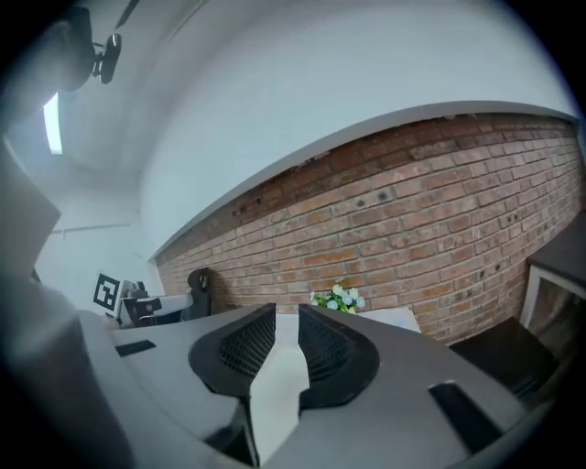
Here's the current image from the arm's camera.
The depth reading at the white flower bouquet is 0.42 metres.
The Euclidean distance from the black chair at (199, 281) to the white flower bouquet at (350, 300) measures 0.87 metres.
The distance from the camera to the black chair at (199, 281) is 0.78 metres.
